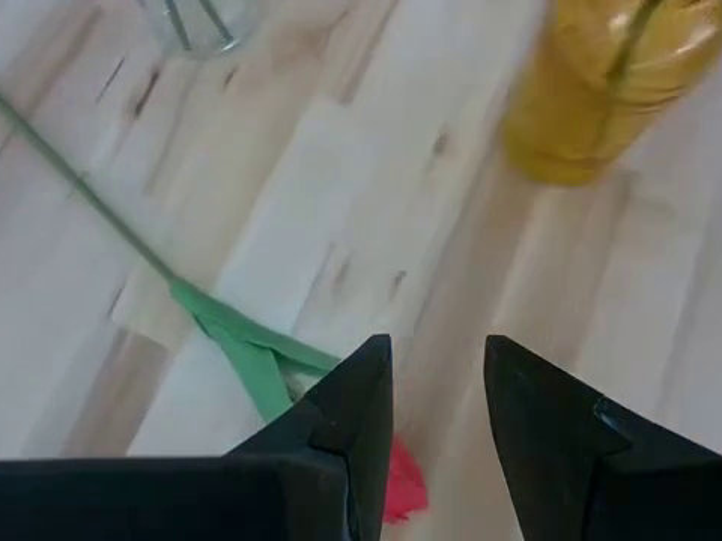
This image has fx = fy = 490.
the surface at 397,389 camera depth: 22.8 cm
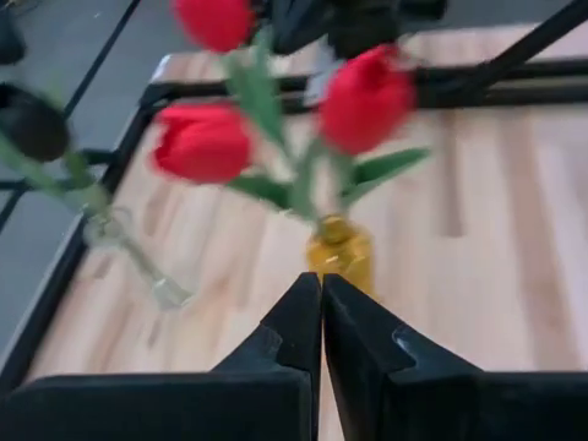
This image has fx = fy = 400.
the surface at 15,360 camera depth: 44.8 cm
